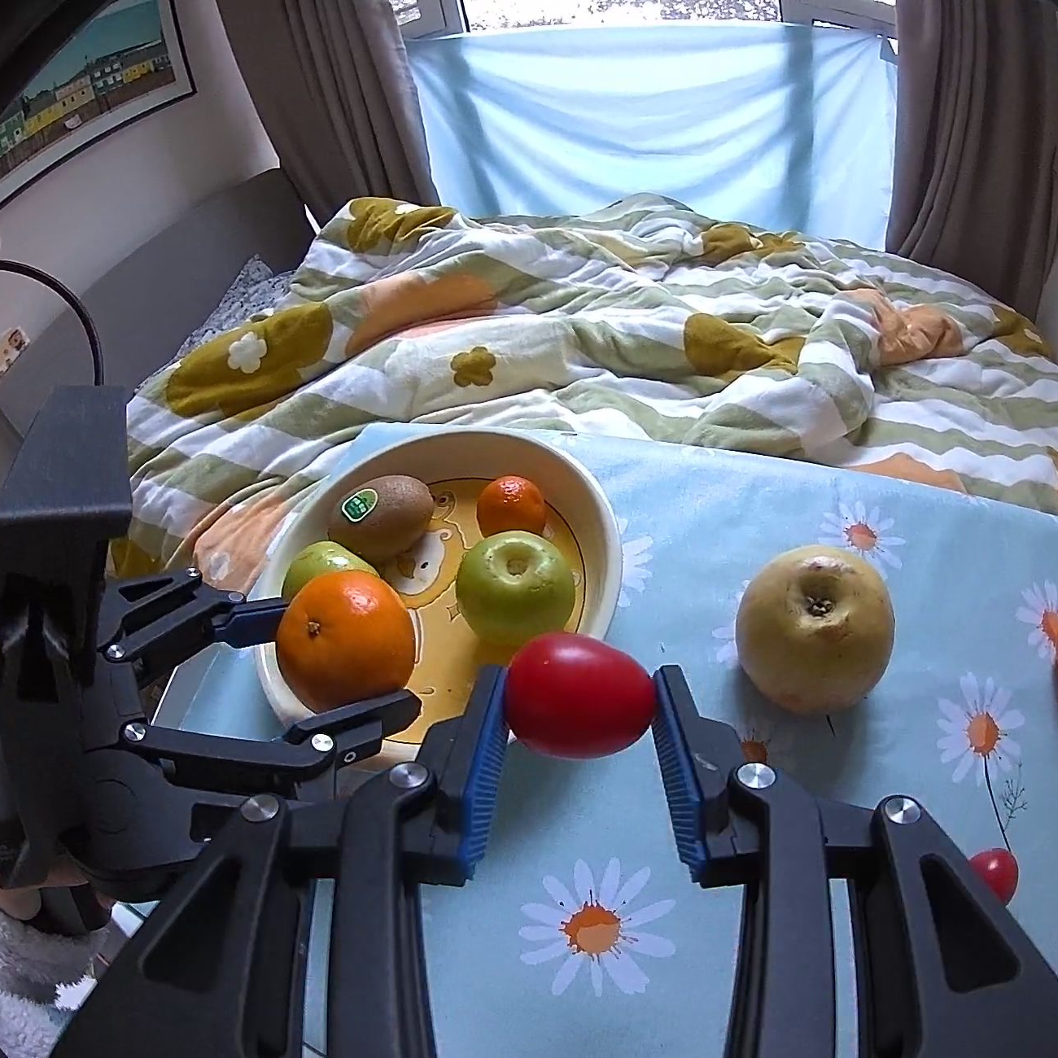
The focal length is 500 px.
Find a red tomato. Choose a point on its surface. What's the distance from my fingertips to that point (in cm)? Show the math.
Where the fingertips would meet: pixel (580, 694), depth ≈ 12.9 cm
Red tomato: pixel (577, 699), depth ≈ 10.3 cm
Forward = object depth - fingertip depth = 10.3 - 12.9 = -2.6 cm
Right of the fingertips ≈ -0.1 cm
Down from the fingertips ≈ -0.6 cm
Straight-line distance = sqrt(forward^2 + right^2 + down^2) = sqrt((-2.6)^2 + (-0.1)^2 + (-0.6)^2) = 2.7 cm
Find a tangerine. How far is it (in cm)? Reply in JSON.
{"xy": [347, 644], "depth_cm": 15.8}
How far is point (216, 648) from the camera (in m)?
0.24
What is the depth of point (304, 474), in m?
0.63
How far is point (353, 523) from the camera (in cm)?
24.9
